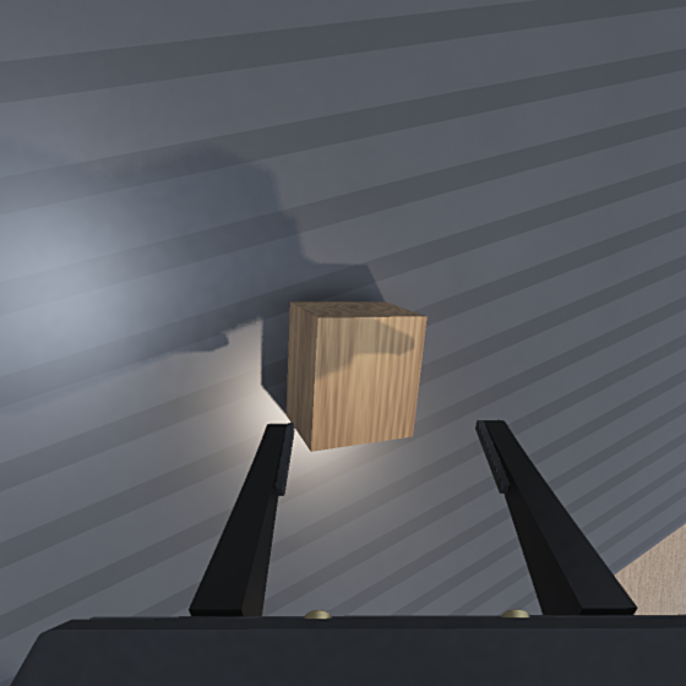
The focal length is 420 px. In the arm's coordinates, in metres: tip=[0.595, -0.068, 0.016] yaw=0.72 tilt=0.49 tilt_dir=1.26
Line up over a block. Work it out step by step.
Block: pixel (353, 371)
Going straight down, the gripper lands at: (357, 401)
Gap right in the image ≈ -0.001 m
Gap up in the image ≈ 0.012 m
Image right, in the arm's axes = (cos(yaw), sin(yaw)) = (cos(0.72), sin(0.72)) = (0.752, 0.659)
Image up, in the arm's axes = (-sin(yaw), cos(yaw)) = (-0.659, 0.752)
Move = gap right × image right + gap up × image up = -0.001 × (0.752, 0.659) + 0.012 × (-0.659, 0.752) = (-0.009, 0.008) m
Target = tip + move = (0.595, -0.068) + (-0.009, 0.008) = (0.586, -0.060) m
Length of the move = √((-0.009)² + 0.008²) = 0.012 m
Lined up already (within 0.02 m)? 0.012 < 0.02, so yes
